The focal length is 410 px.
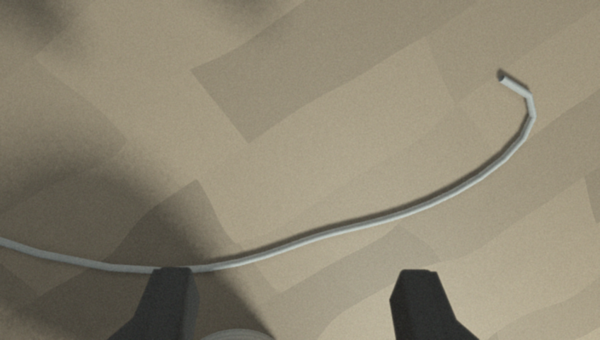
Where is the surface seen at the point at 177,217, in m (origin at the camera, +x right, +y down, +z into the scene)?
(-0.058, 0.022, 0.193)

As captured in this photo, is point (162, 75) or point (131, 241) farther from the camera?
point (131, 241)

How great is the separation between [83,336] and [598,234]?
0.287 meters

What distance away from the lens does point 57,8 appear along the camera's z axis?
0.152 metres

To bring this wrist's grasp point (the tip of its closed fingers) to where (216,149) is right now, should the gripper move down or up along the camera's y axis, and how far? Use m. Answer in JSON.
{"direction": "up", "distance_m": 0.044}

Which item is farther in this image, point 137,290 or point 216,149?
point 137,290

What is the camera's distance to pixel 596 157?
0.213 meters

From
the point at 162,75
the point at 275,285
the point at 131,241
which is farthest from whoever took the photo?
the point at 275,285

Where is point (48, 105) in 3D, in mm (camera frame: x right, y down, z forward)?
(-101, -26, 165)

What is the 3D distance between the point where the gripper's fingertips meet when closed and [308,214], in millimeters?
78

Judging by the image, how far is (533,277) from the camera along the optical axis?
241mm

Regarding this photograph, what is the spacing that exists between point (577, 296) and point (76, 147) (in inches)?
11.39

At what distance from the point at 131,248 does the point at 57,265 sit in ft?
0.115

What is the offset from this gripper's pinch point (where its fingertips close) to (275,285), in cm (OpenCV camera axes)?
(-1.2, 2.6, 9.1)

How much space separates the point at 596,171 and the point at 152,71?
0.740ft

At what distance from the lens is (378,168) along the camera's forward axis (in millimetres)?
198

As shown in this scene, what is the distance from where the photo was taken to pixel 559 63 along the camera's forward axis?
0.189m

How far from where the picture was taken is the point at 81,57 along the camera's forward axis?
16.0 centimetres

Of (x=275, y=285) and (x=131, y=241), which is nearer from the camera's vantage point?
(x=131, y=241)

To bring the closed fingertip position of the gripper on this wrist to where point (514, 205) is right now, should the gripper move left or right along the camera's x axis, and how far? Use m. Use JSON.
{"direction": "right", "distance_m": 0.115}

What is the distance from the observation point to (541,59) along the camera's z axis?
0.615 ft

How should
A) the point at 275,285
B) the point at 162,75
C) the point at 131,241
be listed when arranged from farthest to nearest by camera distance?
the point at 275,285, the point at 131,241, the point at 162,75

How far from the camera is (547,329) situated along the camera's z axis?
0.856ft

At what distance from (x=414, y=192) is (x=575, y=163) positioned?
0.285 feet

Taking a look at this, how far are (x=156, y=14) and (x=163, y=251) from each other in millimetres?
108

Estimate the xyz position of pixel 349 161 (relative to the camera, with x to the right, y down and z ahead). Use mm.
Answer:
(23, -4, 194)

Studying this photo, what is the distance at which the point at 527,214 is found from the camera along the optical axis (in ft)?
0.728
